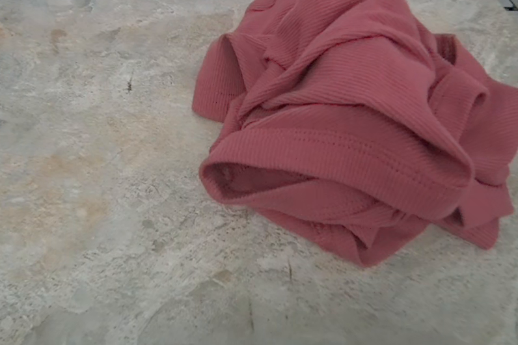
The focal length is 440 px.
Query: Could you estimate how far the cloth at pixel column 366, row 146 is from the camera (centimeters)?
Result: Close to 17.4 centimeters.
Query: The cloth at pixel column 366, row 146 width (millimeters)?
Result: It's about 110 millimeters across.
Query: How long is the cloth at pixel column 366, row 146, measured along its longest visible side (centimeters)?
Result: About 17.4 centimeters.
